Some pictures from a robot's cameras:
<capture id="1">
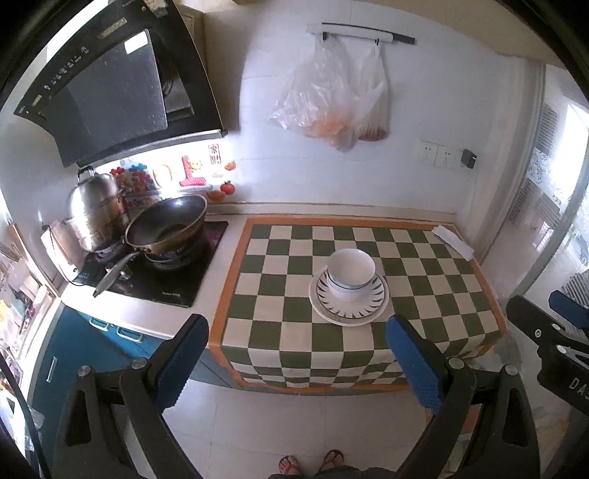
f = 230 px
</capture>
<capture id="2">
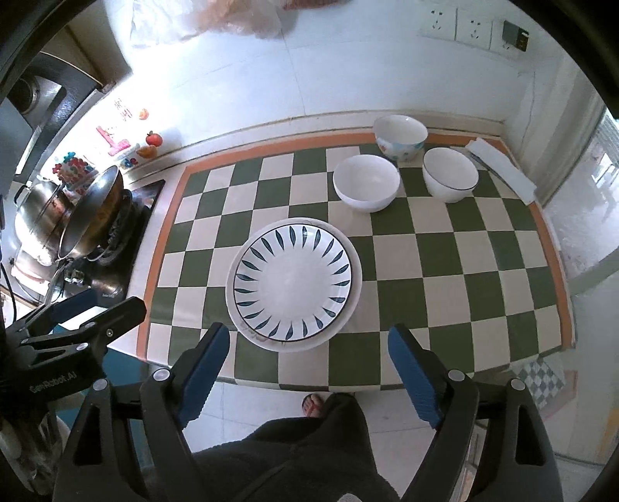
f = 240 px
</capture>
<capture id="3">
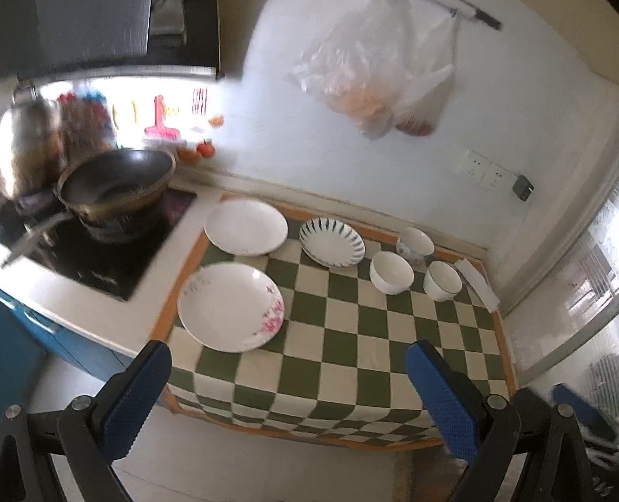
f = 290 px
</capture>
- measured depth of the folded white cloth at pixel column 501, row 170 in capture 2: 0.39 meters
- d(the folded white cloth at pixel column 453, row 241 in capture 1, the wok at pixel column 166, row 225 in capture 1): 1.13 meters
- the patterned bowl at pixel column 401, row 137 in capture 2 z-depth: 0.44 meters
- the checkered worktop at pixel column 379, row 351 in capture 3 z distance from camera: 0.58 meters
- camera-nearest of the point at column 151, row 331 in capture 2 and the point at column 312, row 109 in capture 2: The point at column 151, row 331 in capture 2
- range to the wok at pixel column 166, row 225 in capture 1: 0.76 meters
